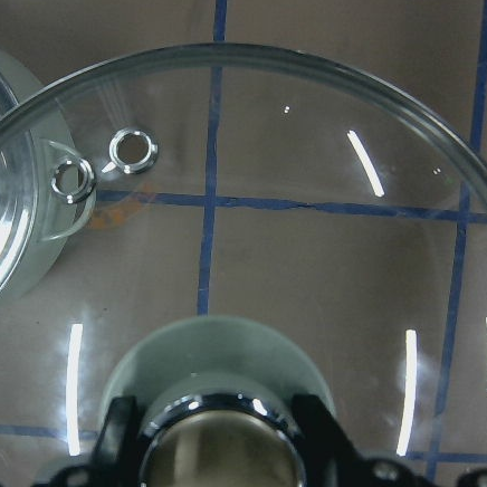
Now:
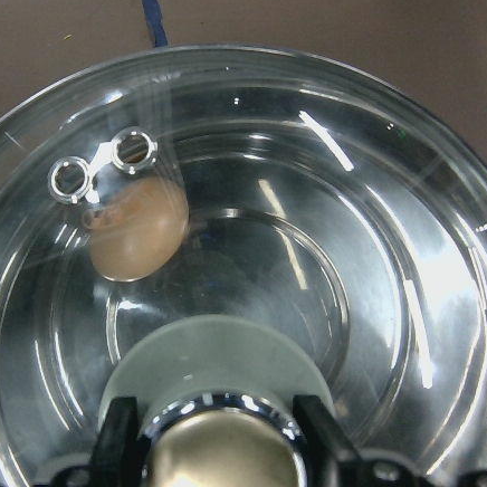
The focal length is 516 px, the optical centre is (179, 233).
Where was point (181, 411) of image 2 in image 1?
moved
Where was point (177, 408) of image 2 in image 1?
moved
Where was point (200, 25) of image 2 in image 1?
out of view
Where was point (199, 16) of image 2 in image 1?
out of view
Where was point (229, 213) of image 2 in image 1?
out of view
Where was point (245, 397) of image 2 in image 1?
moved
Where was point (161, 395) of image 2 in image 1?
moved
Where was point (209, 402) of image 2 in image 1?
moved
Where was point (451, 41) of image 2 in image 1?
[139, 47]
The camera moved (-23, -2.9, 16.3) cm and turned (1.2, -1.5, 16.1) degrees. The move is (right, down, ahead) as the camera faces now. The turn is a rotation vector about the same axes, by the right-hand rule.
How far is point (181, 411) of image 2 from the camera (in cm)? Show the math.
Match in image 1: it moved, so can't triangulate
Depth by eye ≈ 13.7 cm
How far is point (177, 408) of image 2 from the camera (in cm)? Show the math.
Match in image 1: it moved, so can't triangulate
Depth by eye ≈ 13.8 cm
